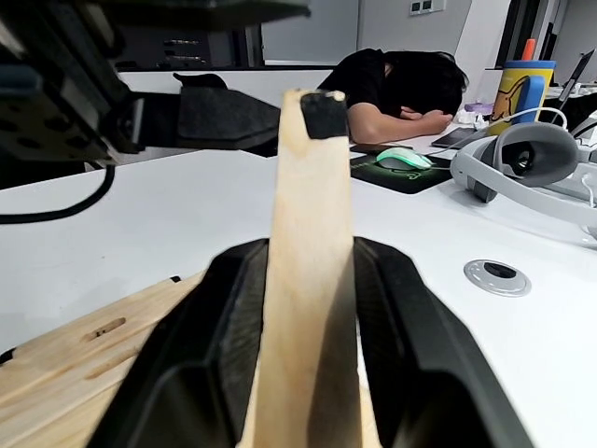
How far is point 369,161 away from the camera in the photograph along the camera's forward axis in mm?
699

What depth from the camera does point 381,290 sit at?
0.063m

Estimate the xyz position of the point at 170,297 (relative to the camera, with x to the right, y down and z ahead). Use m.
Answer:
(-0.113, 0.051, 0.239)

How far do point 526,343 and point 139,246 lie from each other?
40.7cm

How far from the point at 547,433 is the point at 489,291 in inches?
5.13

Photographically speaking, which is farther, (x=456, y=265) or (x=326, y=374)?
(x=456, y=265)

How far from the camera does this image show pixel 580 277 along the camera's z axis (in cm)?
28.7

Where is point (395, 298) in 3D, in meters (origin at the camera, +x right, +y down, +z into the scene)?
(0.019, 0.013, 0.060)

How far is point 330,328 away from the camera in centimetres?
8.0

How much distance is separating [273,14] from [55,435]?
22.9cm

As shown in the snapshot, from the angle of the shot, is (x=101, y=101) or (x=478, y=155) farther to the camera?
(x=478, y=155)

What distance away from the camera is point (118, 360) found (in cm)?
19.0

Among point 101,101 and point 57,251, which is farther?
point 57,251

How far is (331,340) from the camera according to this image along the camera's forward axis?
80 mm

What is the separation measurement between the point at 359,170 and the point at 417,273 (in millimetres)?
607

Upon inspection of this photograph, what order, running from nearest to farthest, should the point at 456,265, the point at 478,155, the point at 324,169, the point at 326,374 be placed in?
the point at 326,374 → the point at 324,169 → the point at 456,265 → the point at 478,155

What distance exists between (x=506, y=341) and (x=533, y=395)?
0.045 meters

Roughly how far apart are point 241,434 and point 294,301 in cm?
3.4

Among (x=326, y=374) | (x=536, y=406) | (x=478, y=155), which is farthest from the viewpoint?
(x=478, y=155)

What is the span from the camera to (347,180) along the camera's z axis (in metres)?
0.098

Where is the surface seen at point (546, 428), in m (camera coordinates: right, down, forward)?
(0.143, 0.114, 0.165)

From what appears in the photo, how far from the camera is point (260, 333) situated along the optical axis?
79 mm

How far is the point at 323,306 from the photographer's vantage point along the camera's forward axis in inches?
3.22
